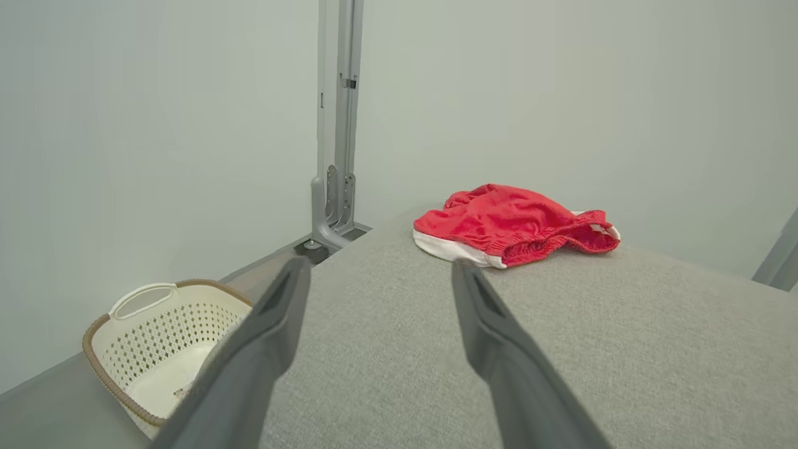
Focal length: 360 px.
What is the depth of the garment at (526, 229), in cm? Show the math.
Real span ≈ 23.0 cm
Opposite edges: (422, 215), (619, 243)
Span in the image = √((619 - 422)² + (243 - 215)²) = 199 px
Distance from the camera = focal length × real span / span in the image = 360 × 23.0 / 199 = 41.6 cm
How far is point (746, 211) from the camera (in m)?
0.588
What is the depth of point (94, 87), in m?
0.423
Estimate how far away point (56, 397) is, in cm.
47.5
